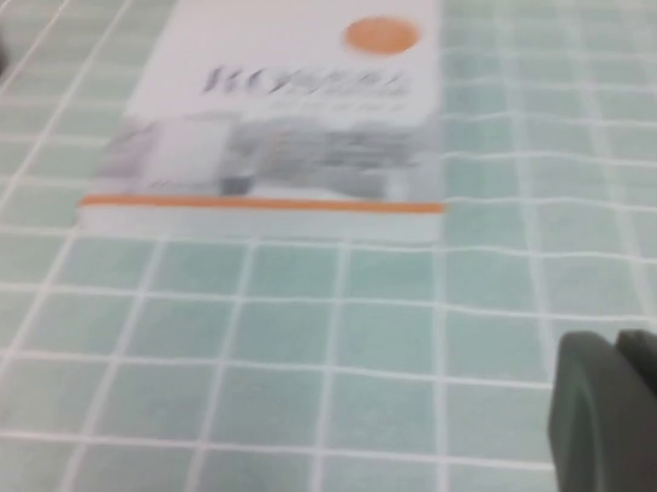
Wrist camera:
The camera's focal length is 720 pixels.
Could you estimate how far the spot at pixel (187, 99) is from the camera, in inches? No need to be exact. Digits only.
17

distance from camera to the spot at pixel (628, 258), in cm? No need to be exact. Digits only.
36

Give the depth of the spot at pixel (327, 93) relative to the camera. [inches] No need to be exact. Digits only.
17

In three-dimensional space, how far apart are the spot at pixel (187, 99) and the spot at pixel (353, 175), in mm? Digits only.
123

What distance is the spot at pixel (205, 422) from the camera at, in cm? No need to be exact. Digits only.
30

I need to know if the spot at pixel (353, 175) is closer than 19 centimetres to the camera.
no

